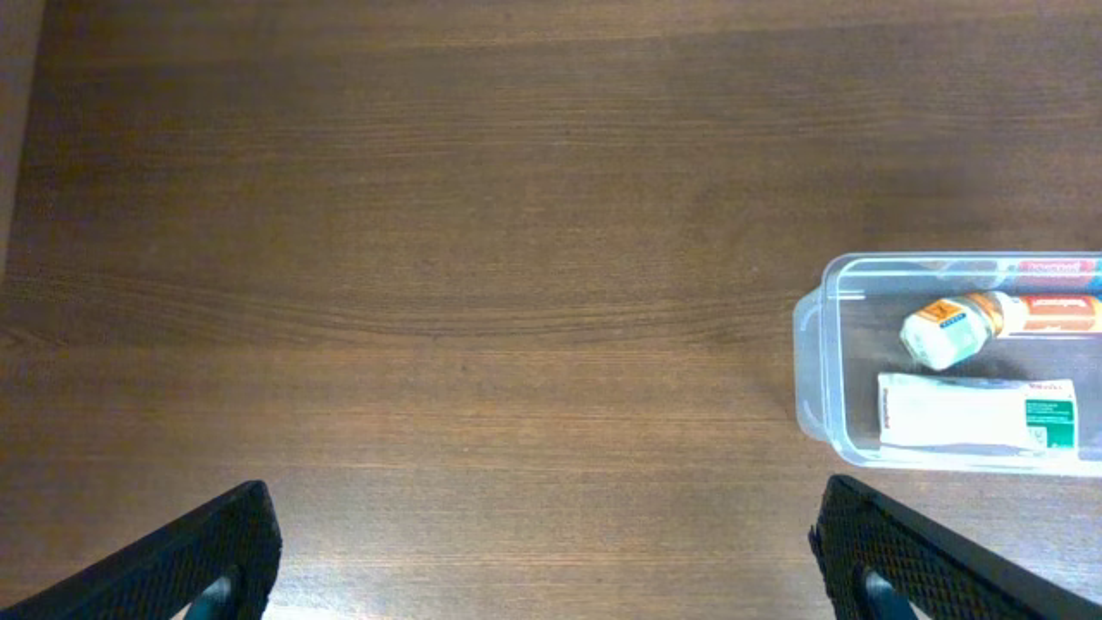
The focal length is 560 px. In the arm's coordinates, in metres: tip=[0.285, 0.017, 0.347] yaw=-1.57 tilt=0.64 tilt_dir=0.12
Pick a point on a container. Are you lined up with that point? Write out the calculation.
Container: at (879, 303)
Spot straight below the gripper: (592, 434)
Gap right in the image ≈ 0.229 m
Gap up in the image ≈ 0.104 m
Image right, in the arm's axes = (cos(yaw), sin(yaw)) = (cos(-1.57), sin(-1.57)) = (0.001, -1.000)
Image up, in the arm's axes = (-sin(yaw), cos(yaw)) = (1.000, 0.001)
Move = gap right × image right + gap up × image up = 0.229 × (0.001, -1.000) + 0.104 × (1.000, 0.001) = (0.104, -0.229) m
Target = tip + move = (0.285, 0.017) + (0.104, -0.229) = (0.389, -0.212) m
Distance to move = √(0.104² + (-0.229)²) = 0.252 m
Lined up (within 0.02 m)? 0.252 ≥ 0.02, so no
